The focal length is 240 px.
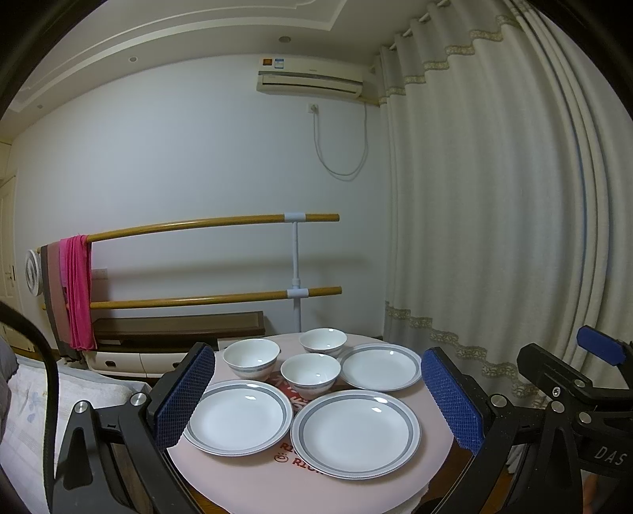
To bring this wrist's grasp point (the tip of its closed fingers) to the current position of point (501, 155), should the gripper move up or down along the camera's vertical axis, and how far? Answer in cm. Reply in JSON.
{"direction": "up", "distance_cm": 50.6}

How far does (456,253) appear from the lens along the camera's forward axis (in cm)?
112.2

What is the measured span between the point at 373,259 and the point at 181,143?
179.1cm

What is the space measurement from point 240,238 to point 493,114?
1711mm

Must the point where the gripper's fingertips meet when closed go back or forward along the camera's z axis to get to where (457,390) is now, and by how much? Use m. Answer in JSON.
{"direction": "back", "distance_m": 0.029}

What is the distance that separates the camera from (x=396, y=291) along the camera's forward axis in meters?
1.67

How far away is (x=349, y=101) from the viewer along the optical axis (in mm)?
1669

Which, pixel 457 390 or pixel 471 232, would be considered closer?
pixel 457 390

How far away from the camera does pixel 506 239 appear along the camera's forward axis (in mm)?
768

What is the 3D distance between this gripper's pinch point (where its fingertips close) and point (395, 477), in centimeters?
32.4

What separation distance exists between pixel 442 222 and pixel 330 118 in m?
1.22

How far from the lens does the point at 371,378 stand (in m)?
0.55

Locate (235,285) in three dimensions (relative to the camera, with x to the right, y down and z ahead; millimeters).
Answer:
(-607, 65, 1791)

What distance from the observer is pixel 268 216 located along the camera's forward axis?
1.48 m

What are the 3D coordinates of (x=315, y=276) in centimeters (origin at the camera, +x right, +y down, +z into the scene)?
(-2.1, 0.3, 194.0)

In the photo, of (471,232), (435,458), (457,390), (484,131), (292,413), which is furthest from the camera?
(471,232)

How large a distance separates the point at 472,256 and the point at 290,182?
1.32 m

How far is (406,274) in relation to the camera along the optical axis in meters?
1.63

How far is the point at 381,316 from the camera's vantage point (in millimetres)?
2129

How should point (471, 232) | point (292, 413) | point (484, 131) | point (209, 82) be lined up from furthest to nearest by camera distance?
point (209, 82) > point (471, 232) > point (484, 131) > point (292, 413)

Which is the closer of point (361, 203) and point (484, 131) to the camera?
point (484, 131)

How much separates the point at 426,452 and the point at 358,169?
1895 mm

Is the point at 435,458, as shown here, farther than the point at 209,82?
No

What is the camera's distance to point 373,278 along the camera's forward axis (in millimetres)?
2041

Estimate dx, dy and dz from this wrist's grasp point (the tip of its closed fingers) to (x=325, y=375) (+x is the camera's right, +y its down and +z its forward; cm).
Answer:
(1.8, 18.0, 38.5)

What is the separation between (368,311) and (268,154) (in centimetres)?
150.4

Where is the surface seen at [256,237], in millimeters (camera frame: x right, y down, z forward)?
(-446, -283, 1761)
